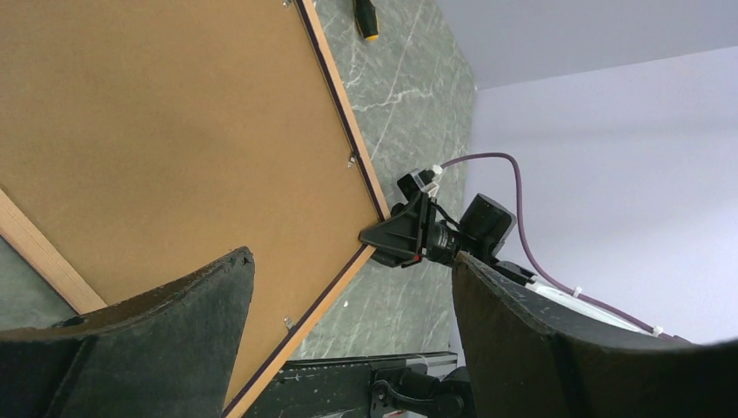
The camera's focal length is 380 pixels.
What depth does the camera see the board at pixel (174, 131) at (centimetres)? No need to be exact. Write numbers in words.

Thirty centimetres

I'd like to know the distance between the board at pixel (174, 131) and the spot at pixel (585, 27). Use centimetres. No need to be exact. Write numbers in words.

Eighty-four centimetres

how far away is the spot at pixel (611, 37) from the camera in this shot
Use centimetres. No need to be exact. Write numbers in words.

Eighty centimetres

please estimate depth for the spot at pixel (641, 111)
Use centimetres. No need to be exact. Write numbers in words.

Eighty-three centimetres

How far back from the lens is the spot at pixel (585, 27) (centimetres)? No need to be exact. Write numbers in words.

Seventy-eight centimetres

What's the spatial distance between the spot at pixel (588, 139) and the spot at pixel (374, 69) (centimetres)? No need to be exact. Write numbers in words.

Fifty-eight centimetres

